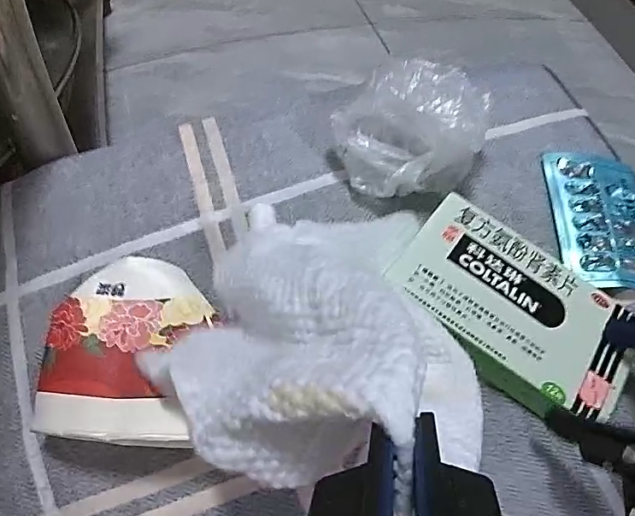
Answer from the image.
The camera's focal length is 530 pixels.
### In this image, which is closer: the spot at (122,408) or the spot at (406,86)?
spot at (122,408)

### what is distance of the spot at (115,202) to the camera
(in cm) Just the number.
27.6

### does the spot at (21,112) exceed 36 centimetres in distance from the camera
no

### i need the depth for the spot at (177,16)
(in cm) Just the number.
74.6

### Determine whether the spot at (217,104) is positioned farther from the camera than the spot at (485,292).
yes

### Any idea how far the spot at (406,86) is from the spot at (177,16) in cm? Just the number.
63.4

